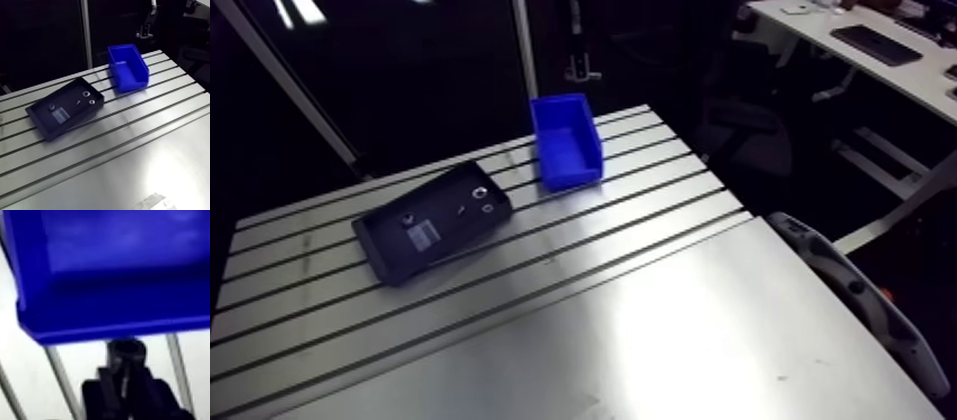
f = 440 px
**Tell me whether the blue bin @ (135, 242) is closer to the camera than the small grey bolt @ (125, 352). (Y/N)**
N.

**Tell me whether the spot at (34, 238) is closer to the camera than the spot at (13, 365). (Y/N)**
Y.

**Straight-line distance, the spot at (48, 298) to the blue bin @ (135, 242)? Answer in centimetres.**
8 cm.

**The spot at (78, 295) closer than 21 cm to the lens? (Y/N)**
N.

